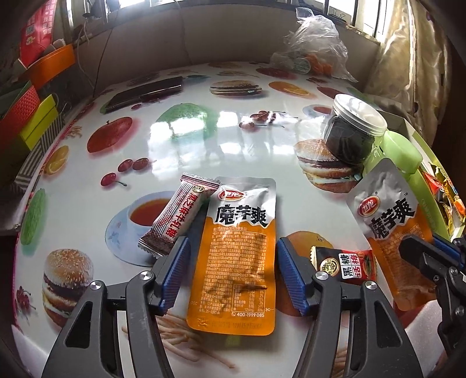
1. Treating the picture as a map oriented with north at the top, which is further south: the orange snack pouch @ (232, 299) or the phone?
the orange snack pouch
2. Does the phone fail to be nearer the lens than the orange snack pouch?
yes
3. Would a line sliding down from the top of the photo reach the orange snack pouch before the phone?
no
